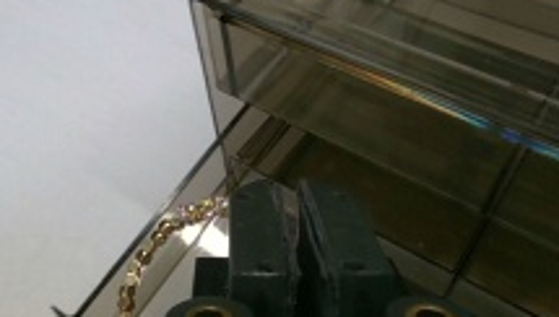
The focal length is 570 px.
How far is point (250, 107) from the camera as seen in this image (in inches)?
6.59

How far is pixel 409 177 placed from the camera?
0.458ft

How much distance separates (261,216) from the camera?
0.094 meters

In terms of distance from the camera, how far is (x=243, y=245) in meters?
0.085

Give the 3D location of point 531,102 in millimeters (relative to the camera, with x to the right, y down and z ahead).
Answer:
(50, -11, 117)

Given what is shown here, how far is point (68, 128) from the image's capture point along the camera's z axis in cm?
25.3

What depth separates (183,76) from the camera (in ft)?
0.882

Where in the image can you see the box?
[471,11]

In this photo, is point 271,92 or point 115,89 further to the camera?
point 115,89

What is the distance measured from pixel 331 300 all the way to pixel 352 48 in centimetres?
6.7

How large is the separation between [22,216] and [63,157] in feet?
0.107

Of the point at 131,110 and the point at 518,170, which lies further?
the point at 131,110

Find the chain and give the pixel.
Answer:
(141, 258)

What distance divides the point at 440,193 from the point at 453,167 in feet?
0.034

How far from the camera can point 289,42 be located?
13.2 centimetres

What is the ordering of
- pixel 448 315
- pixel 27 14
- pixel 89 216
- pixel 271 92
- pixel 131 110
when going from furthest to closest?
1. pixel 27 14
2. pixel 131 110
3. pixel 89 216
4. pixel 271 92
5. pixel 448 315

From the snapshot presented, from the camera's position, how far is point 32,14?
304 mm

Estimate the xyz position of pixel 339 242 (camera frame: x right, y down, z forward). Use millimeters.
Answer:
(9, 13, 85)

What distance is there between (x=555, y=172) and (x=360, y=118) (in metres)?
0.043
